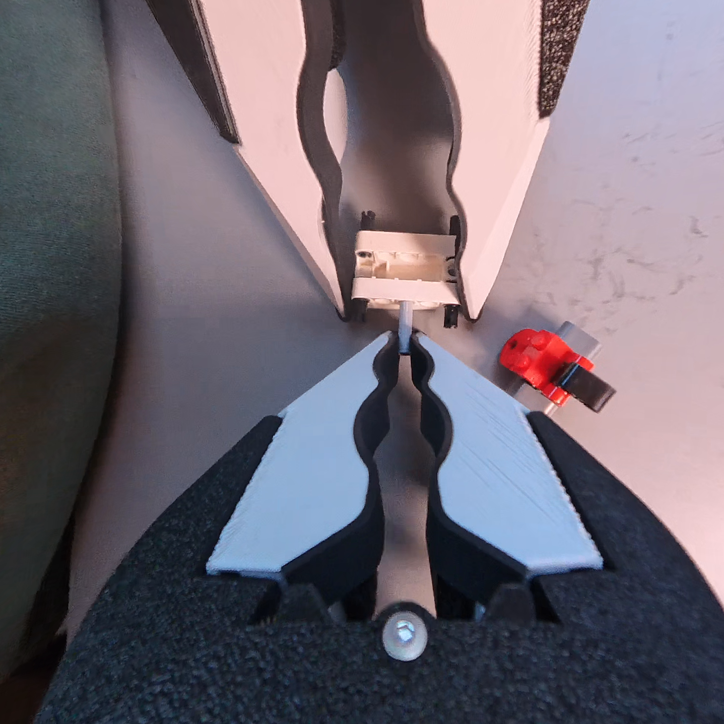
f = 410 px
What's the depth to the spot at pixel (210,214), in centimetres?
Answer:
~18.3 centimetres
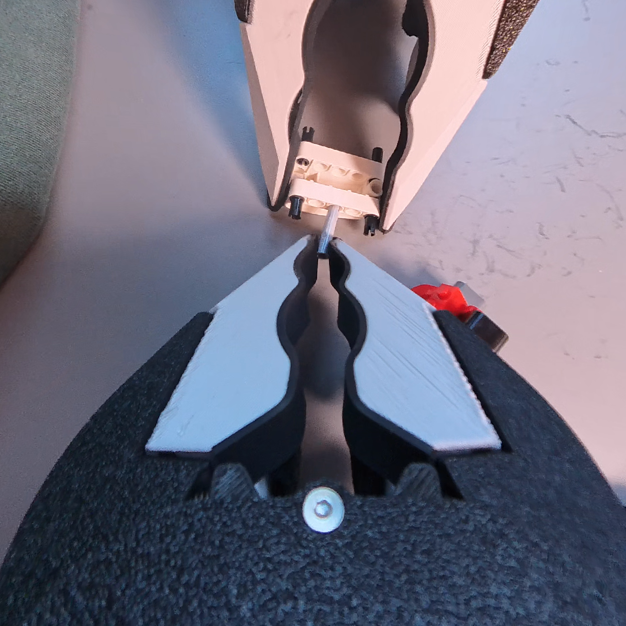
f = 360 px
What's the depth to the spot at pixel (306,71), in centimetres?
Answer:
~11.5 centimetres
